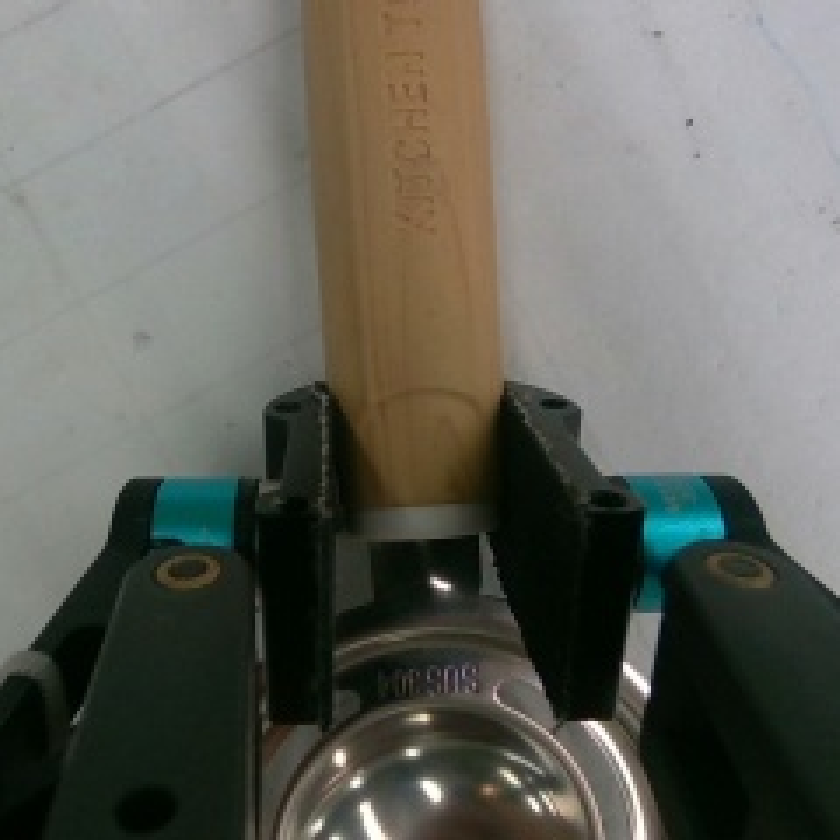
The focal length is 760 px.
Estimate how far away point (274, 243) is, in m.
0.110
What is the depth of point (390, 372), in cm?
8.6
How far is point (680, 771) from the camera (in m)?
0.066
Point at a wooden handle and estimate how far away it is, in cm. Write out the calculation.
Location: (393, 61)
Edge pixels: (324, 272), (495, 262)
Apparent size = √((495 - 324)² + (272 - 262)²) = 171 px
Real size ≈ 2.0 cm
Distance from the camera = focal length · real size / apparent size = 760 · 2.0 / 171 = 8.9 cm
